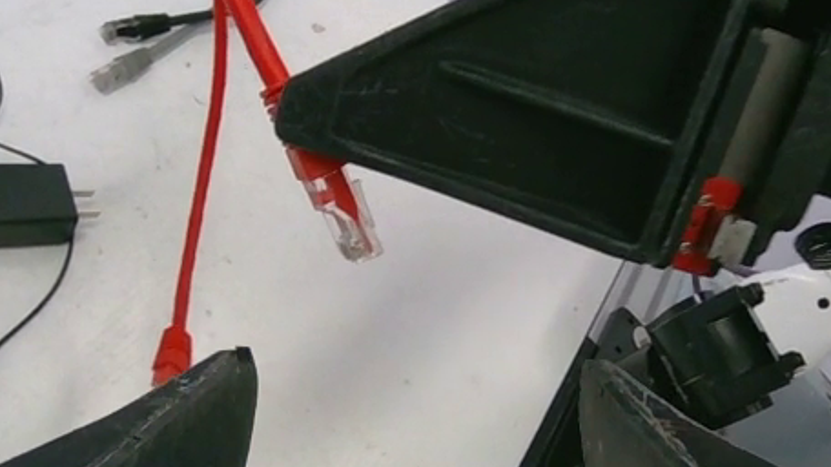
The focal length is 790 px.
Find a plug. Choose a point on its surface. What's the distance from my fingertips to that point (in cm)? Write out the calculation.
Where the fingertips would meet: pixel (413, 371), depth: about 14.9 cm
Plug: pixel (11, 197), depth: about 37.2 cm
Forward = object depth - fingertip depth = 37.2 - 14.9 = 22.3 cm
Right of the fingertips: about -19.8 cm
Down from the fingertips: about -5.7 cm
Distance = sqrt(forward^2 + right^2 + down^2) = sqrt(22.3^2 + (-19.8)^2 + (-5.7)^2) = 30.4 cm
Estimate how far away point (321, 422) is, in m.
0.443
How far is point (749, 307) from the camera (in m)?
0.476
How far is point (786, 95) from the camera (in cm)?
14.5
